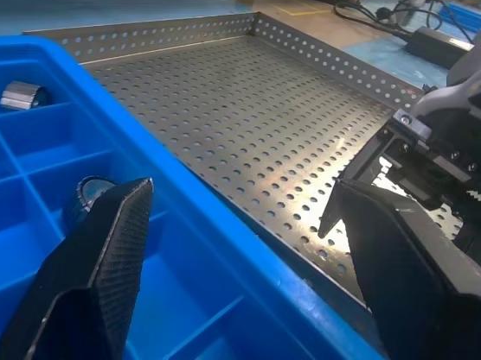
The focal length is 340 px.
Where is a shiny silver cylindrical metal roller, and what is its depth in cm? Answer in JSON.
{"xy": [20, 96], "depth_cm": 23.1}
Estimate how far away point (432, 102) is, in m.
0.19
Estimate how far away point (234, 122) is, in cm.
34.0
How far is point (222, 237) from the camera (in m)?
0.16
